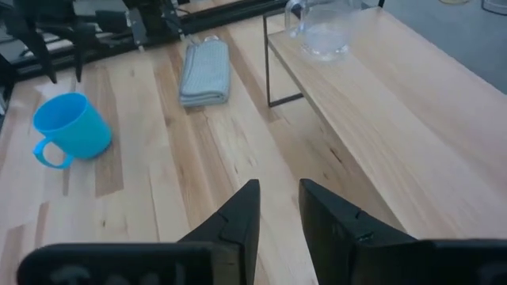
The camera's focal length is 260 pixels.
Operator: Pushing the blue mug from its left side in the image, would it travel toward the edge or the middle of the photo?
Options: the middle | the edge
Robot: the middle
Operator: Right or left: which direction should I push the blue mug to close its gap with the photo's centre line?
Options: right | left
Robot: right
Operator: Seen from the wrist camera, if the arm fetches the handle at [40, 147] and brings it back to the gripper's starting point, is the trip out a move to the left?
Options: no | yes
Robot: yes
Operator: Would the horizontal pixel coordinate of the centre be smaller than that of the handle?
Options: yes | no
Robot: no
